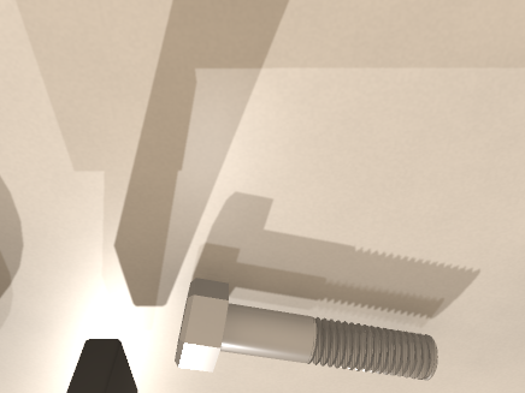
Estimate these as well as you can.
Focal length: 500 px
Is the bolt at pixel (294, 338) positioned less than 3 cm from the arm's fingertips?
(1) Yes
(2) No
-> 1
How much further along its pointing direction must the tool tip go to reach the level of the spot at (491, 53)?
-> 0.4 in
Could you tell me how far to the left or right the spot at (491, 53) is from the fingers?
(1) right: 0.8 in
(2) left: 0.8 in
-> 1
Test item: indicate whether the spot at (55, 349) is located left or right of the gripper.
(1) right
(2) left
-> 2
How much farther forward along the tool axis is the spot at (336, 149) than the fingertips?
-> 0.4 in
